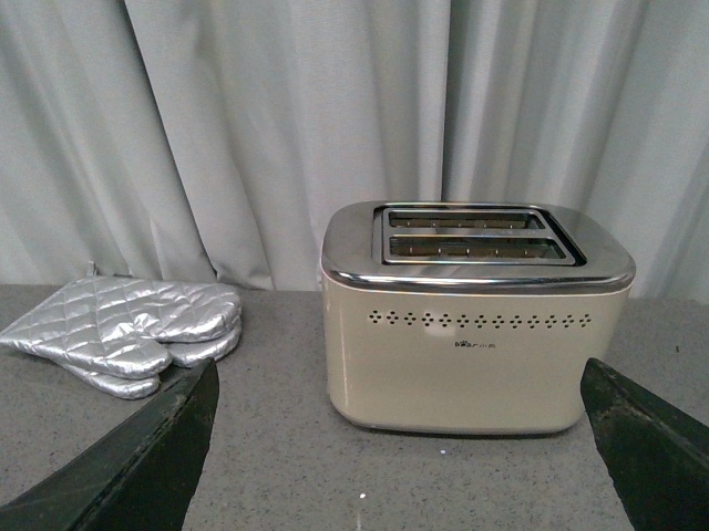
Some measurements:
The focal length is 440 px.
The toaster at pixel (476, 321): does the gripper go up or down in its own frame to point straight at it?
Down.

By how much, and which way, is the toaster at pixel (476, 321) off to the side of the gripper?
Right 3.3 in.

